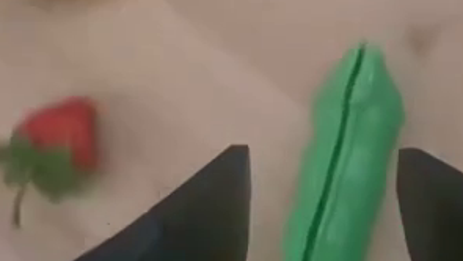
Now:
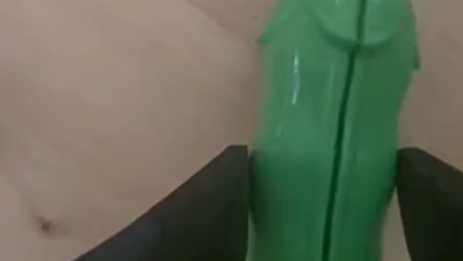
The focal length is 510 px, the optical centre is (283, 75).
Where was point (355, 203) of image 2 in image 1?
[347, 182]
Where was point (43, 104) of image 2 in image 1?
[172, 131]
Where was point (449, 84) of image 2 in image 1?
[419, 128]
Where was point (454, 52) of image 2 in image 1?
[422, 109]
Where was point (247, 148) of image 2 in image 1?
on the gripper
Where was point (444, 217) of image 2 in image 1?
on the gripper
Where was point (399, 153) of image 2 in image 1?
on the gripper
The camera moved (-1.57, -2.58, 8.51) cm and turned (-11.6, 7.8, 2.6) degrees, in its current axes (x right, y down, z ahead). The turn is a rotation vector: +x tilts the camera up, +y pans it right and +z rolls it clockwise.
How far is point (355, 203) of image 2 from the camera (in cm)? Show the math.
Same point in image 1: (347, 182)
Lens distortion: small
Without the rotation = (347, 182) rotated by (11.6, -7.8, -2.6) degrees = (279, 75)
Parallax in y = 75 - 203 = -128 px
Pixels from centre = 75 - 75 = 0 px
Depth = (focal length * move down - pixels from centre * move ahead) / parallax = (510 * (-2.58) - 0 * 8.51) / (-128) = (-1315.8 - 0) / (-128) = -1315.8 / (-128) = 10.3 cm
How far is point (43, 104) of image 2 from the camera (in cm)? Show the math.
Same point in image 1: (172, 131)
Lens distortion: small
Without the rotation = (172, 131) rotated by (11.6, -7.8, -2.6) degrees = (97, 34)
Parallax in y = 34 - 104 = -70 px
Pixels from centre = 34 - 75 = -41 px
Depth = (focal length * move down - pixels from centre * move ahead) / parallax = (510 * (-2.58) - (-41) * 8.51) / (-70) = (-1315.8 - (-348.91)) / (-70) = -966.89 / (-70) = 13.8 cm
